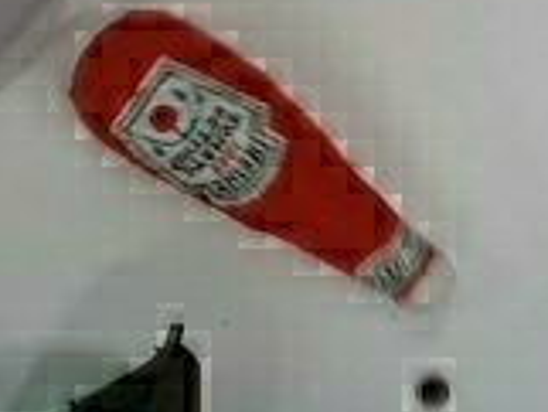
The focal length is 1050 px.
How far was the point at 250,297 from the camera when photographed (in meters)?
0.522

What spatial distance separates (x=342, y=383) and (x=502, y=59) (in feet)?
0.600

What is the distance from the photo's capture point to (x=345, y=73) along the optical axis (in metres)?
0.535

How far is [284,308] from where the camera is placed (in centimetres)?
52.2

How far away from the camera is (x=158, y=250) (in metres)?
0.524

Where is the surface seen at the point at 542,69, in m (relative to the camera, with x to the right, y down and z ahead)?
(0.137, -0.070, 0.539)

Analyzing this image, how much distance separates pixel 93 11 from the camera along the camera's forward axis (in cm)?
53.7

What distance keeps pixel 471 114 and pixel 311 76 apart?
83mm

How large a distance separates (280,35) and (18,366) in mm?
212

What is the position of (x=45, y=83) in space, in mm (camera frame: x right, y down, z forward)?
(-117, -63, 533)

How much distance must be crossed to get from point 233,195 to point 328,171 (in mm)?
47

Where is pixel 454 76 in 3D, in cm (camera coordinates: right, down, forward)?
(9.2, -6.6, 53.7)

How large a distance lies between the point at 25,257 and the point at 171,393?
404mm

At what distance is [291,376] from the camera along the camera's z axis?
0.520 metres

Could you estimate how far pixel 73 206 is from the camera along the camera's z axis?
527 mm

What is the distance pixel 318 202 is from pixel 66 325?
13.9cm

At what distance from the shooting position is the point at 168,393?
13.5cm

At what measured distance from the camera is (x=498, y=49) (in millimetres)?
539
